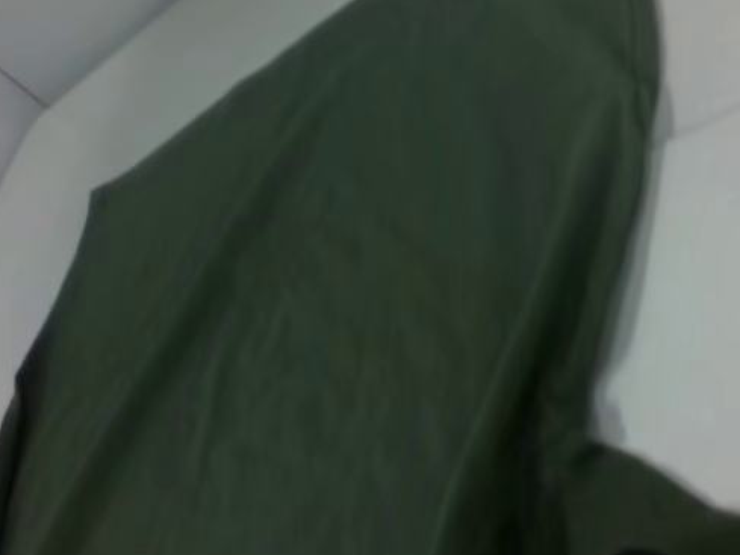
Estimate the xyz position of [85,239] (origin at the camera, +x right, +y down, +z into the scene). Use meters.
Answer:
(-0.245, -0.033, 0.785)

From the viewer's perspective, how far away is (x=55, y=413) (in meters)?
0.620

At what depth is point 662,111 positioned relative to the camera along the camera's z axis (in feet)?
1.253

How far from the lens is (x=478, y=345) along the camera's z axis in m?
0.367

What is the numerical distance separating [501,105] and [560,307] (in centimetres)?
15.0

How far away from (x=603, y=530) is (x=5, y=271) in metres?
0.759

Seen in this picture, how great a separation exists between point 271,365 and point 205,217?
201 millimetres

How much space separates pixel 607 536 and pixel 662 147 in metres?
0.163

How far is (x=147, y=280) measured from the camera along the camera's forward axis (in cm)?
64.4

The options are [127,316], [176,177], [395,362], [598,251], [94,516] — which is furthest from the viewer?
[176,177]

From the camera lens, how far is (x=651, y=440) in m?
0.295

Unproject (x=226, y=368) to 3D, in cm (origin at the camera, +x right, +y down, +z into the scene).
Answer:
(-7.9, 5.0, 49.7)

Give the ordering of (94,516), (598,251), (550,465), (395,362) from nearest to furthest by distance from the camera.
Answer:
(550,465)
(598,251)
(395,362)
(94,516)

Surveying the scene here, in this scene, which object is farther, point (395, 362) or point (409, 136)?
point (409, 136)

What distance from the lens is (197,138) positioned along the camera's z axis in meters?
0.738

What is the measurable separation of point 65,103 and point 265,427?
0.828 metres

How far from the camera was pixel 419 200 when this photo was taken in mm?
463

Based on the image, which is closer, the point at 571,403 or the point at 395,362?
the point at 571,403

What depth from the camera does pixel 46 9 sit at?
42.30 inches

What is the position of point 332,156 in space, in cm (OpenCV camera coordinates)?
(-2.3, -7.4, 55.6)

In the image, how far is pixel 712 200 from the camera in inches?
13.22

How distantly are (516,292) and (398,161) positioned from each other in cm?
15.3

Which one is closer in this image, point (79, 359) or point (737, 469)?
point (737, 469)
